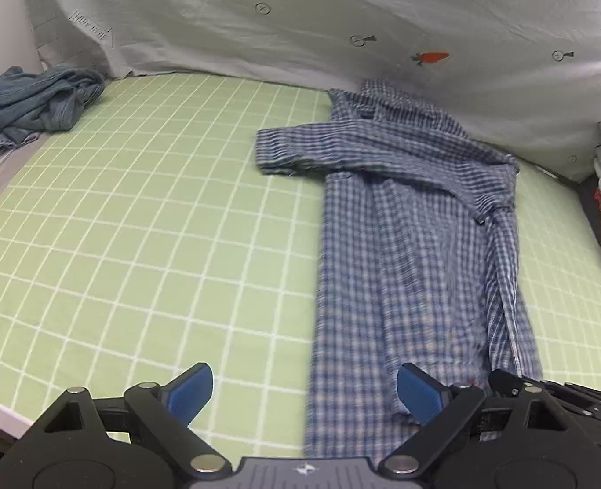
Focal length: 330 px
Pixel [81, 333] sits 237 mm from the camera.
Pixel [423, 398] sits 100 mm from the camera.
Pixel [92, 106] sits 487 mm from the camera.
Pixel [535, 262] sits 411 mm from the camera.
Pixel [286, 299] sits 296 mm from the camera.
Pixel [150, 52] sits 566 mm from the camera.
